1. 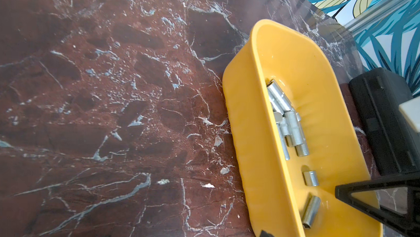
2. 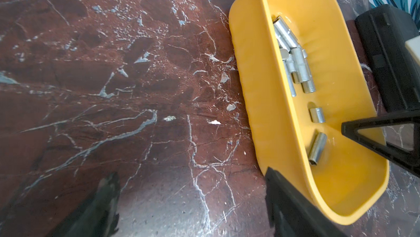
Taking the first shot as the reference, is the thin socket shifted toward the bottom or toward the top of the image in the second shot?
toward the top

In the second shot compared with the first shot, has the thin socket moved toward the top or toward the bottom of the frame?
toward the top

